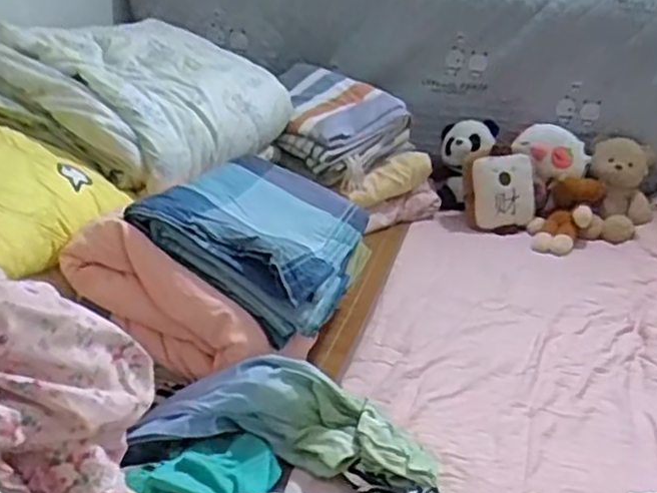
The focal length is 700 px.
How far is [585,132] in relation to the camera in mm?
1726

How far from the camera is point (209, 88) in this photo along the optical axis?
4.437 feet

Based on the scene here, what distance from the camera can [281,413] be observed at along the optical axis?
2.903ft

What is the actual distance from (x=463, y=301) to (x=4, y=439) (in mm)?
901

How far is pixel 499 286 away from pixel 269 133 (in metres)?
0.549

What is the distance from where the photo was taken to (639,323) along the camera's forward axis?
128.8 cm

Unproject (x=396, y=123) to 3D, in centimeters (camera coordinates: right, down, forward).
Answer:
(15.6, -27.8, 160.7)

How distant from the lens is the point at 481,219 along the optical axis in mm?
1679

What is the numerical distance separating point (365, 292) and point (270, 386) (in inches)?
16.16

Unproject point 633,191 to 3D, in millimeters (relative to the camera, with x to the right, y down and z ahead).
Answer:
(786, -142, 1756)

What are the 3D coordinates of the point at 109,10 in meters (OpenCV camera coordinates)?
(-0.567, -0.616, 1.938)

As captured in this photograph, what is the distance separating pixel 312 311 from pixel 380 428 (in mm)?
184

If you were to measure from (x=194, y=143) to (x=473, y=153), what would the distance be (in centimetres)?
74.3

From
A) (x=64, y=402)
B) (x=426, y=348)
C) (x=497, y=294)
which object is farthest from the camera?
(x=497, y=294)

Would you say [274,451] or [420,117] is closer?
[274,451]

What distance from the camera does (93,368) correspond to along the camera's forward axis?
2.077ft

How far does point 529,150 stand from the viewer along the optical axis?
1.641 metres

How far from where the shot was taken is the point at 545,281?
1.444m

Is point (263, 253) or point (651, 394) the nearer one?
point (263, 253)

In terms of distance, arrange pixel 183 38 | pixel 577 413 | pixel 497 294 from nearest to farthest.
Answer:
pixel 577 413 → pixel 497 294 → pixel 183 38

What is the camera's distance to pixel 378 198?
162.2 cm

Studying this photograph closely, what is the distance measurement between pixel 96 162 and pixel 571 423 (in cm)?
83.1

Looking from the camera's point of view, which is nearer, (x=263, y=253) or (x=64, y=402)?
(x=64, y=402)
